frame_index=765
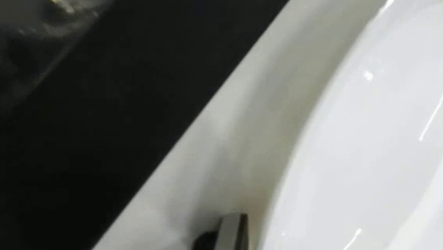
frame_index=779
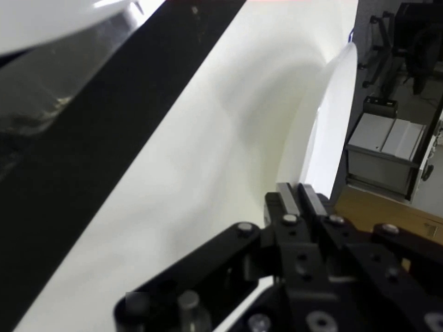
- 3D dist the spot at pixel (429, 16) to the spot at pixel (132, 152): 3120 mm
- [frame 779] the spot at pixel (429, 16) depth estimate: 2460 mm
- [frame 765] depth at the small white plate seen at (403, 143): 207 mm
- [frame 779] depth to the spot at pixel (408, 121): 2974 mm
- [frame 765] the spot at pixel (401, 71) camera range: 184 mm
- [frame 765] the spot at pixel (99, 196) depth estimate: 119 mm
